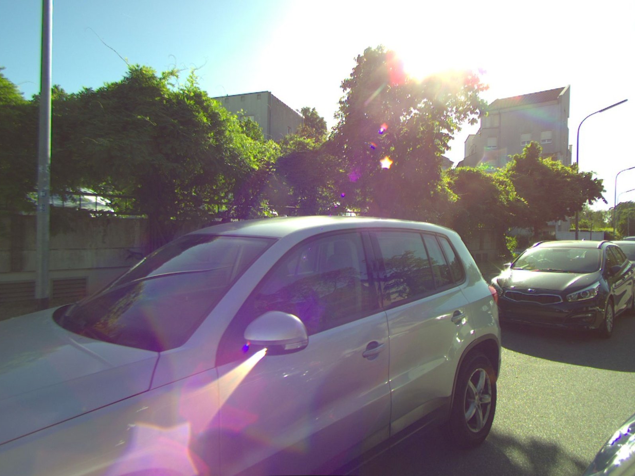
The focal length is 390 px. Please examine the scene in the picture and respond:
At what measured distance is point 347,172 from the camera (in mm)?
13332

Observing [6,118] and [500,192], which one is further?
[500,192]

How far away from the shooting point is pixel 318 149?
39.1 ft

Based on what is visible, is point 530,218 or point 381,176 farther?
point 530,218

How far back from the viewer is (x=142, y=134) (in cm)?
717

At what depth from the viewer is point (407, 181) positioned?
1247 centimetres

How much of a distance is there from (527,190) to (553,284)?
56.6ft

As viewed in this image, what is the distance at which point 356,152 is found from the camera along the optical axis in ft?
37.5

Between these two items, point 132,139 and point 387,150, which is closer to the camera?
point 132,139

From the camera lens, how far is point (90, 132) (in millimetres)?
6899

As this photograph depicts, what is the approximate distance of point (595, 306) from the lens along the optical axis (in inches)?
233

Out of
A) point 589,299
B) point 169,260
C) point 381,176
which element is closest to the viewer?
point 169,260

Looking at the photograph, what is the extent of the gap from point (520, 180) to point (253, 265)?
22066 millimetres

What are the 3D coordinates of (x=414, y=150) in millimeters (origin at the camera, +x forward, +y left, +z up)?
(12564, -3095, 2697)

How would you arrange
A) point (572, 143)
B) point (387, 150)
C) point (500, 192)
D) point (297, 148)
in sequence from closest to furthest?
point (297, 148) < point (387, 150) < point (500, 192) < point (572, 143)

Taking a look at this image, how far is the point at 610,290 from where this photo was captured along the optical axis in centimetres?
599

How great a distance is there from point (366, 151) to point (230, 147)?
4.76m

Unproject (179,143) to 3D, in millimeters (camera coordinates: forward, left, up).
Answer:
(7566, 2671, 1763)

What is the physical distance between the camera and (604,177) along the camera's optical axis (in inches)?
832

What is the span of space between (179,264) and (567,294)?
6029 mm

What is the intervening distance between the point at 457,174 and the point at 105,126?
15.5m

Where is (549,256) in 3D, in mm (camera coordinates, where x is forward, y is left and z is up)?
(7509, -4383, -346)

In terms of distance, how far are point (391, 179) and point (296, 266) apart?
31.5 feet
